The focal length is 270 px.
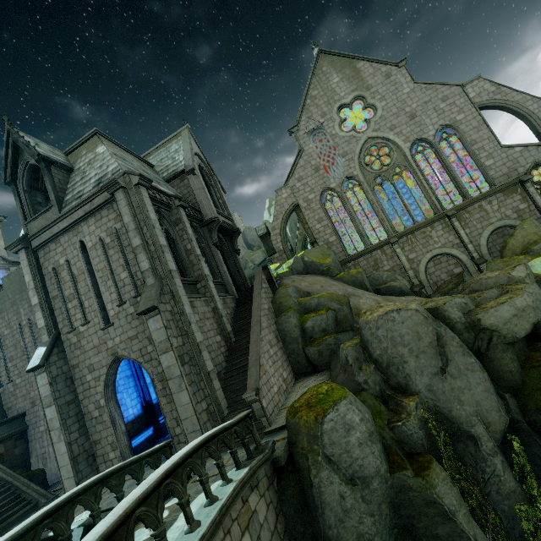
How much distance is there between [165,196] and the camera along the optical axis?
15.5 metres

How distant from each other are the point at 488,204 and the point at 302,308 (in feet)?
60.3

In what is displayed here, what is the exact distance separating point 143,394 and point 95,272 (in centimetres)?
805

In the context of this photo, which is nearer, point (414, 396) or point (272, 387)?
point (414, 396)

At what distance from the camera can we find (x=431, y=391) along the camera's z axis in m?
9.01

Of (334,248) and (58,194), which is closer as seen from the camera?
(58,194)

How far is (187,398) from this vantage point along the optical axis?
34.0ft

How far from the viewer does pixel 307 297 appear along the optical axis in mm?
16828

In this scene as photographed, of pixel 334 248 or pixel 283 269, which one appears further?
pixel 334 248

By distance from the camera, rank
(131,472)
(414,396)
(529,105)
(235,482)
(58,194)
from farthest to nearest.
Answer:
1. (529,105)
2. (58,194)
3. (414,396)
4. (131,472)
5. (235,482)

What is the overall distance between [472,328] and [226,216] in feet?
57.4

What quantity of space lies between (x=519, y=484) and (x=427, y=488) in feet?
12.0

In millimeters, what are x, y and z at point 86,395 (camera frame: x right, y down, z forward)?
(-8825, 5985, 12984)

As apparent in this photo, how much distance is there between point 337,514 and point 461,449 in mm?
4814

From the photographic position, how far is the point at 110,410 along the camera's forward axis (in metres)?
12.6

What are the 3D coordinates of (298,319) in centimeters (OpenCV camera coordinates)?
(166, 285, 1588)

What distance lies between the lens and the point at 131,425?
14906mm

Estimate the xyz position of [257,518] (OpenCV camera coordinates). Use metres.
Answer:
(-0.30, 5.75, 6.27)

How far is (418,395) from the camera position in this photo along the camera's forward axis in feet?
29.7

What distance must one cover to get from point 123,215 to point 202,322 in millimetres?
6193

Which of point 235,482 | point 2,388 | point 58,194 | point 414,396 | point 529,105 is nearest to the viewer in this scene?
point 235,482

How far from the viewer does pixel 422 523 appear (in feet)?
23.1

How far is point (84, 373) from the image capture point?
1311 cm
